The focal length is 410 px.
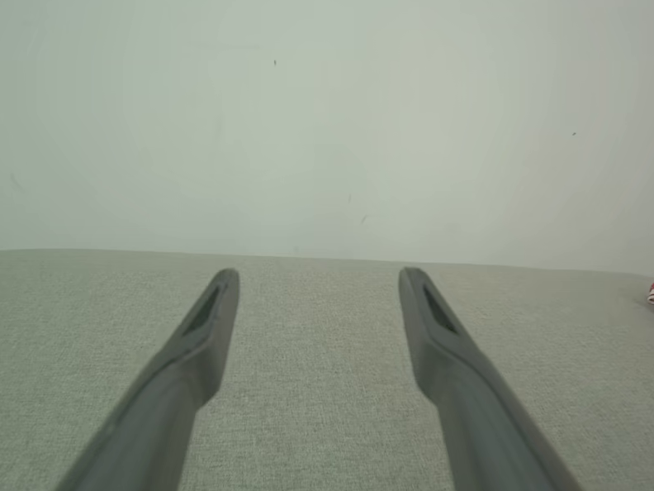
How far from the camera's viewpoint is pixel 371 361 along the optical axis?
31.0cm

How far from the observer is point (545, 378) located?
0.321m

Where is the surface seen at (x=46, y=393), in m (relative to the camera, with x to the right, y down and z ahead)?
(-0.178, 0.094, 0.245)

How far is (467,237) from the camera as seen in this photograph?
748 mm

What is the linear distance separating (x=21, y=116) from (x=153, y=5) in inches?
9.96

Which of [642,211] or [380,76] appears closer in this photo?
[380,76]

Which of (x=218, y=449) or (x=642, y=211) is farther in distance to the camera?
(x=642, y=211)

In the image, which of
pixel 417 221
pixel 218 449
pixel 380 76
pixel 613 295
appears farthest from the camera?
pixel 417 221

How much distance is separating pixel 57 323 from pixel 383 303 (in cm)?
28.3

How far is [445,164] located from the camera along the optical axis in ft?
2.265

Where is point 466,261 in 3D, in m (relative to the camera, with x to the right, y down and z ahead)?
(0.261, 0.030, 0.767)

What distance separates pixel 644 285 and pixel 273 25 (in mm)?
638

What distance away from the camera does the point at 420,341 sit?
8.2 centimetres

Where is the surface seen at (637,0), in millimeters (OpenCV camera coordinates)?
(503, -397, 638)

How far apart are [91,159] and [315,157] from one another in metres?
0.346

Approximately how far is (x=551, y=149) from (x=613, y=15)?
0.227 m

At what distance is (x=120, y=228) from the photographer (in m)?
0.641

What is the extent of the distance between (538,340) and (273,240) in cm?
43.7

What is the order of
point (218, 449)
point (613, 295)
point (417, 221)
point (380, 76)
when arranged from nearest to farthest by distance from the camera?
point (218, 449) → point (613, 295) → point (380, 76) → point (417, 221)

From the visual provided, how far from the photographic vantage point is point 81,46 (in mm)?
539

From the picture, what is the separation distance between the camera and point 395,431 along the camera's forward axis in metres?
0.256

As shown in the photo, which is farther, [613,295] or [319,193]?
[319,193]

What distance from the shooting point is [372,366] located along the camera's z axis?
0.305 m
